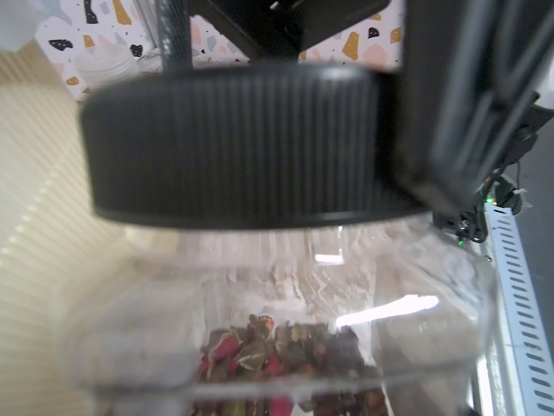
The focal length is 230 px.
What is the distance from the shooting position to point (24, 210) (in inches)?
4.27

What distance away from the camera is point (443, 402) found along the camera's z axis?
0.340 ft

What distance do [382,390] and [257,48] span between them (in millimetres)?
140

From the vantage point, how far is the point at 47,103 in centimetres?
13.6

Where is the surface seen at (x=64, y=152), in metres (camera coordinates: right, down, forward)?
(-0.117, -0.029, 0.139)

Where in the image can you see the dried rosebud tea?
(274, 352)

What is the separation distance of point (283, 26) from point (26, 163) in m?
0.132

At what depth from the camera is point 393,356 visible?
10.8 centimetres

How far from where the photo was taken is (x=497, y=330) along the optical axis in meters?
0.255

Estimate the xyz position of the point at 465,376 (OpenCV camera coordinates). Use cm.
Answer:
(20.3, 16.9, 23.1)

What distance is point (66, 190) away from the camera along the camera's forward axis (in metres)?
0.135

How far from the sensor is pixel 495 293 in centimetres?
27.8

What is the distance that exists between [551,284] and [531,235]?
0.071 metres

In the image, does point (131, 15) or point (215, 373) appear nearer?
point (215, 373)

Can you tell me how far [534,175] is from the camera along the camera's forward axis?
15.15 inches

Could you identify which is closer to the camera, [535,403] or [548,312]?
[535,403]

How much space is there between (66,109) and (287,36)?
0.443ft

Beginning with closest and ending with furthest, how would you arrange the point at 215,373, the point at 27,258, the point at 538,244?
the point at 215,373 → the point at 27,258 → the point at 538,244
